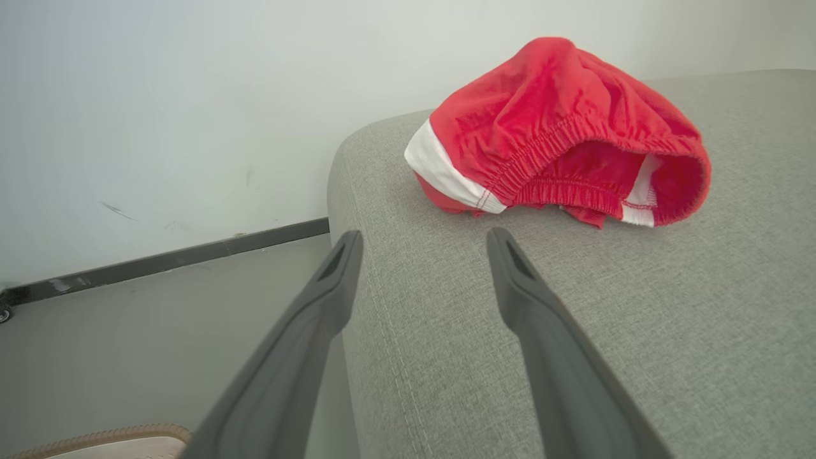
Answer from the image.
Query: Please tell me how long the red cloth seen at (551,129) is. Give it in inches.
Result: 6.0 inches
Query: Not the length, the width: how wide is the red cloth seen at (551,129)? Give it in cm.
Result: 9.2 centimeters
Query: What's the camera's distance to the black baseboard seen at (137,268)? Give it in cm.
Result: 71.2 centimeters
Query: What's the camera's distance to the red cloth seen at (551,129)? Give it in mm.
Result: 167 millimeters
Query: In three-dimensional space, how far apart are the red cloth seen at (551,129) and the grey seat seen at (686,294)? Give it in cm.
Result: 12.4 centimeters
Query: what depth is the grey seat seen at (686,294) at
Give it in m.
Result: 0.176 meters
